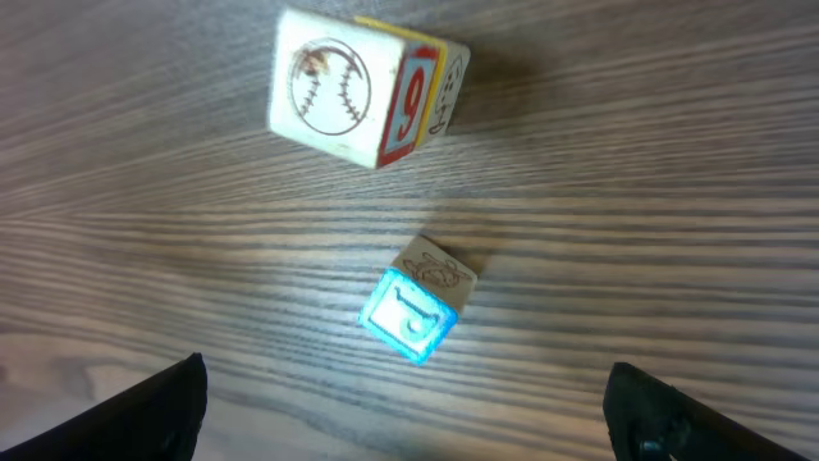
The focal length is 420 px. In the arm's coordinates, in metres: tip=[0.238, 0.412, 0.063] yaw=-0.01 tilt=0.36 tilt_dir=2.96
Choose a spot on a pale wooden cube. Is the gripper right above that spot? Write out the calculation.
Pale wooden cube: pixel (367, 76)
Where the gripper would land: (473, 254)
Error right in the image ≈ -0.014 m
Error up in the image ≈ 0.065 m
Image right, in the arm's axes = (cos(yaw), sin(yaw)) = (cos(-0.01), sin(-0.01)) = (1.000, -0.010)
Image up, in the arm's axes = (-sin(yaw), cos(yaw)) = (0.010, 1.000)
Move = error right * image right + error up * image up = -0.014 * (1.000, -0.010) + 0.065 * (0.010, 1.000) = (-0.013, 0.065) m
New position = tip + move = (0.238, 0.412) + (-0.013, 0.065) = (0.225, 0.477) m
Distance to move = sqrt((-0.013)^2 + 0.065^2) = 0.066 m
Lined up (within 0.02 m)? 0.066 >= 0.02, so no
